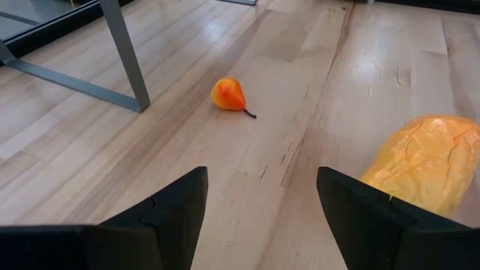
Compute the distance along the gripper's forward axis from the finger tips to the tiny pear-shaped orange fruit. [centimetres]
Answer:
14.0
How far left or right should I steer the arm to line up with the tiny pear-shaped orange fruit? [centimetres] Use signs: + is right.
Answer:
-2.5
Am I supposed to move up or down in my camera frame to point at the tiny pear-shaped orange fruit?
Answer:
up
